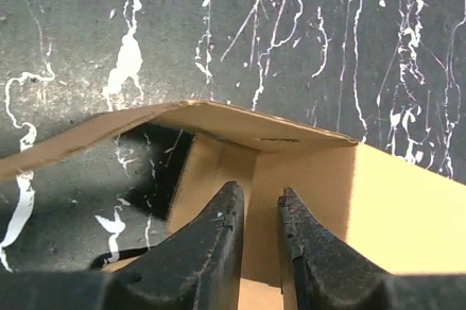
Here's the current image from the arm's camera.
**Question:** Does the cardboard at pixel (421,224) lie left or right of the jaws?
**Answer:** right

